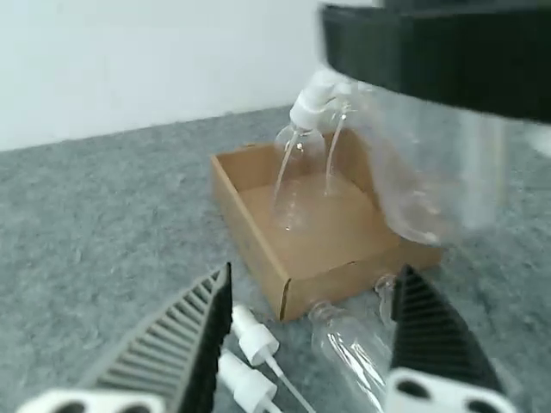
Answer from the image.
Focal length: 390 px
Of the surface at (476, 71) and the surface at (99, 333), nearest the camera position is the surface at (476, 71).
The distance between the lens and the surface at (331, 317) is 28.3 cm.
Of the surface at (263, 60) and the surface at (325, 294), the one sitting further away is the surface at (263, 60).
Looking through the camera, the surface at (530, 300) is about 31.0 cm away.
